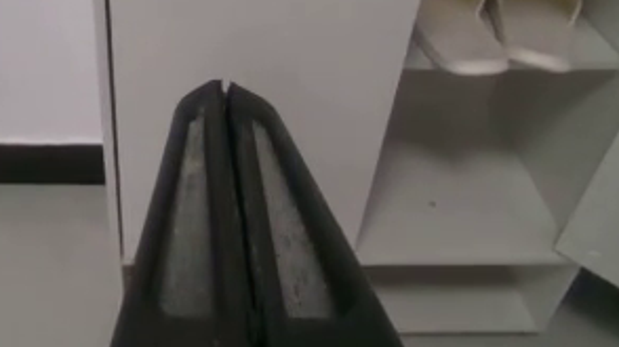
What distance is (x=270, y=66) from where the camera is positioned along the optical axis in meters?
0.612

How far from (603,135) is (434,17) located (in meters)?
0.219

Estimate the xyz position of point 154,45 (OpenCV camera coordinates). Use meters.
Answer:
(-0.130, -0.109, 0.570)

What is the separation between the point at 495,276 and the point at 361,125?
0.430 meters

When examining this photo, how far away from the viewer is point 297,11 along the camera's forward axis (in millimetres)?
581

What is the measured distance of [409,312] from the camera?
0.958m

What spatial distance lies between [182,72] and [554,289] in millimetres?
571

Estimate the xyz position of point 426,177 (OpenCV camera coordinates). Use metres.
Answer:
(0.144, 0.004, 0.944)

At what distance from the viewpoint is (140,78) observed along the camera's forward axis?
1.931ft

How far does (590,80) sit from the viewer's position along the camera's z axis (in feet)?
2.741

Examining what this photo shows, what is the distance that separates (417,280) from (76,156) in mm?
512

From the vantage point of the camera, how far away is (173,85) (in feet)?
1.965

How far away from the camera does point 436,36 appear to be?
0.748 meters

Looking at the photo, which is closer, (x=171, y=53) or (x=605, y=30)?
(x=171, y=53)

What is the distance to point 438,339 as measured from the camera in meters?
0.969

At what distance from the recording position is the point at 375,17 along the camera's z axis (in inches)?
23.68

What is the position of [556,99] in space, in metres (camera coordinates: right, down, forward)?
(0.288, -0.090, 0.901)

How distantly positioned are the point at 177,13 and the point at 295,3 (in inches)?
3.83

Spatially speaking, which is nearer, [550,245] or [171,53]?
[171,53]

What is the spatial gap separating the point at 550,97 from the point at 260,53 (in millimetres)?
458
